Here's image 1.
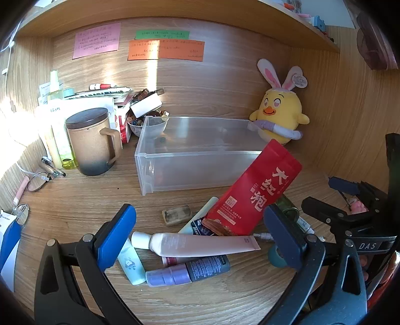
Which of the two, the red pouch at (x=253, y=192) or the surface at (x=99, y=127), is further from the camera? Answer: The surface at (x=99, y=127).
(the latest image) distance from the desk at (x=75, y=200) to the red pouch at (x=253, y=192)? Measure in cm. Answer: Approx. 28.0 cm.
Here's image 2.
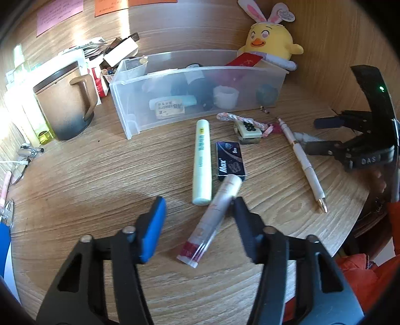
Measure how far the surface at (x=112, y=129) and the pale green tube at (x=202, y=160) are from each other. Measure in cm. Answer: Approx. 15.0 cm.
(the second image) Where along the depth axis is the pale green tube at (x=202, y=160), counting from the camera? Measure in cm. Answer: Approx. 14.1 cm.
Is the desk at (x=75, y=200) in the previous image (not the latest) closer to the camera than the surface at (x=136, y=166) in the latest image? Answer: No.
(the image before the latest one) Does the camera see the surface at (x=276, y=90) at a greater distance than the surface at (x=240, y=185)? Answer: Yes.
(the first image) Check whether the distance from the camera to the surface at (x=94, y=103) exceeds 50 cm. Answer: No.
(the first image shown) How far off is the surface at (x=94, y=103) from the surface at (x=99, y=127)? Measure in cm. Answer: Approx. 7.4 cm.
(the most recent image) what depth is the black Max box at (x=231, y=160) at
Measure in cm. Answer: Approx. 15.1 cm.
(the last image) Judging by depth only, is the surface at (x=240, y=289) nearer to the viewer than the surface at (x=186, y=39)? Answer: Yes.
